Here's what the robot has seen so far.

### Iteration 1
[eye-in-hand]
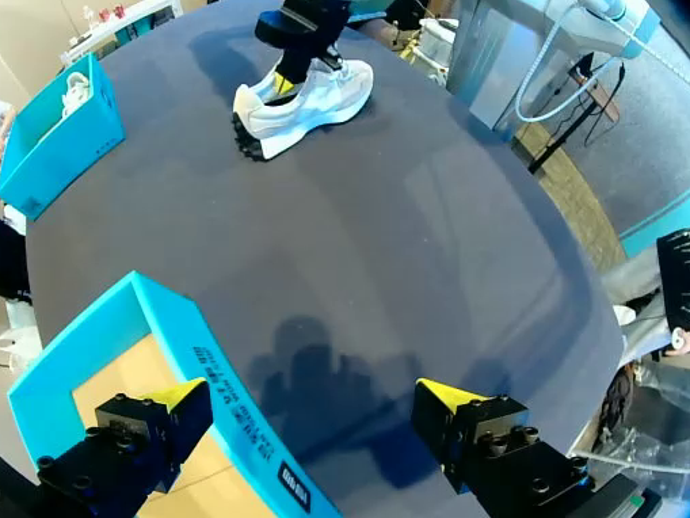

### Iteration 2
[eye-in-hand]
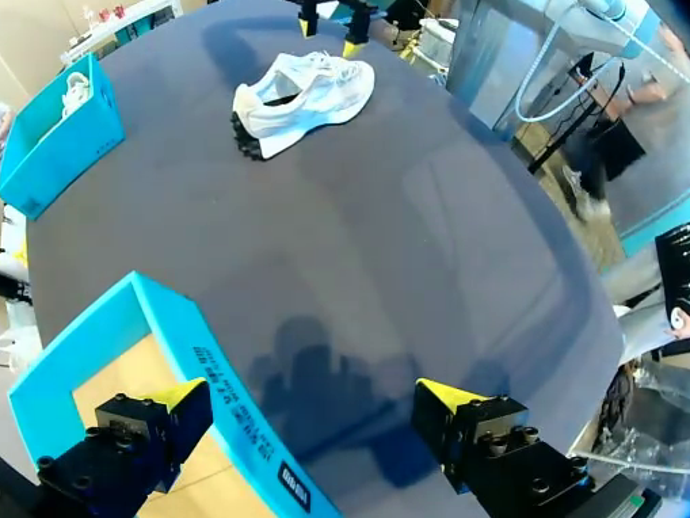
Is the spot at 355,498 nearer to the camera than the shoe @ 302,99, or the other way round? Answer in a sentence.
Of the spot at 355,498 and the shoe @ 302,99, the one nearer the lens is the spot at 355,498.
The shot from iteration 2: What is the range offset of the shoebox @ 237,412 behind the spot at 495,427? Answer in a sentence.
The depth of the shoebox @ 237,412 exceeds that of the spot at 495,427 by 0.174 meters.
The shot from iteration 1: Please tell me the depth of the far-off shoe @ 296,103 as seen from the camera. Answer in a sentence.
Seen from the camera, the far-off shoe @ 296,103 lies at a depth of 0.368 meters.
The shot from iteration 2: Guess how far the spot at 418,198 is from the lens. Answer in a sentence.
Along the camera's viewing axis, the spot at 418,198 is 0.430 meters out.
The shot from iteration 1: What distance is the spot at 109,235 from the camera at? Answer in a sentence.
From where the picture was taken, the spot at 109,235 is about 0.360 meters away.
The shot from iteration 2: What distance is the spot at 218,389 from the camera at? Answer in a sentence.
From the lens, the spot at 218,389 is about 0.236 meters away.
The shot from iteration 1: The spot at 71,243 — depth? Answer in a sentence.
Looking through the camera, the spot at 71,243 is about 0.346 meters away.
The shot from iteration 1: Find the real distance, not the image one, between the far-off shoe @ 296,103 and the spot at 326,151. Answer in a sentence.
Between the far-off shoe @ 296,103 and the spot at 326,151, the distance is 0.098 meters.
